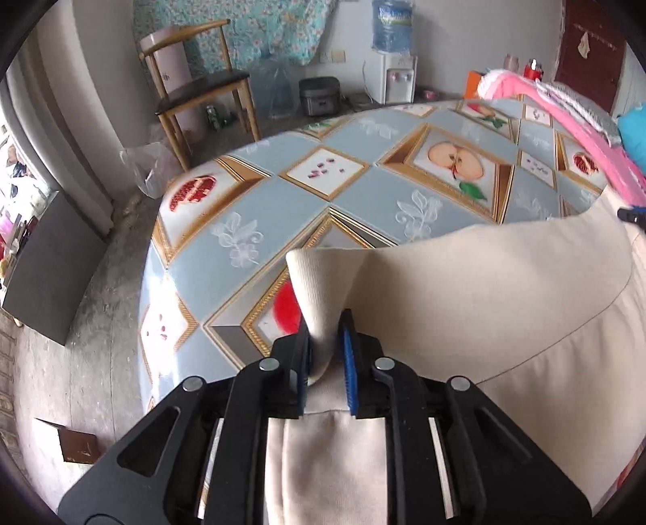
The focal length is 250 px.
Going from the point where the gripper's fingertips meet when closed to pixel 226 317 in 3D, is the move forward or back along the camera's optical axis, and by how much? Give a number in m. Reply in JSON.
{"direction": "forward", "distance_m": 0.027}

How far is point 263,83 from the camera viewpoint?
114.3cm

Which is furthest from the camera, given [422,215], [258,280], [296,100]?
[296,100]

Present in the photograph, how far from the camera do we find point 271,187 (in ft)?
0.75

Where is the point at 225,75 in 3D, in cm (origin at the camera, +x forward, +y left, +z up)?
(79.6, 42.6, 78.4)

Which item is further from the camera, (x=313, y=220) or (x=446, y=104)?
(x=446, y=104)

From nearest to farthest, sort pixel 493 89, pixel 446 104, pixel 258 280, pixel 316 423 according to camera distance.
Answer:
pixel 316 423 → pixel 258 280 → pixel 446 104 → pixel 493 89

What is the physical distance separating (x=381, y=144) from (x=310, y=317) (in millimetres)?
232

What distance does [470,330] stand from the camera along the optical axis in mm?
108

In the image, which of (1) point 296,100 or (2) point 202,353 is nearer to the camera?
(2) point 202,353

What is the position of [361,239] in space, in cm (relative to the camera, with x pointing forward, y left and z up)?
(18.6, -2.8, 1.4)

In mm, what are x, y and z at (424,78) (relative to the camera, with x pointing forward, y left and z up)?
(1384, -740, 1327)

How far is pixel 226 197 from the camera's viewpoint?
0.747ft

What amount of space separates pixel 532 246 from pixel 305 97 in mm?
1371

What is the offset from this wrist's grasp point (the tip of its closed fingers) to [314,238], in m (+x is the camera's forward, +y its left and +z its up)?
(0.059, 0.007, 0.049)

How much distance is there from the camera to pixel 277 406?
0.211ft

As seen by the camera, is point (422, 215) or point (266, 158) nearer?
point (422, 215)

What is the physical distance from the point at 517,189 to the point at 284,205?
0.839 ft

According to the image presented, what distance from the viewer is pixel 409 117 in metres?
0.30

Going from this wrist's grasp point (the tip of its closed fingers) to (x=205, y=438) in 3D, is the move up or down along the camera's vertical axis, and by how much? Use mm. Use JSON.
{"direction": "down", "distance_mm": 17}

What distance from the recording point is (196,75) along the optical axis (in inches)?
41.60

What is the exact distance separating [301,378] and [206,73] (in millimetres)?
1691

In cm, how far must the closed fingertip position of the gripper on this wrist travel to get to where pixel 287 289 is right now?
4.6

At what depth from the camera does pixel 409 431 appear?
0.160 ft

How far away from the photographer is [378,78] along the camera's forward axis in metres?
1.26

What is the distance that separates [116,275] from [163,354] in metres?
0.95

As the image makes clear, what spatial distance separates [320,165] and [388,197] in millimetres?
79
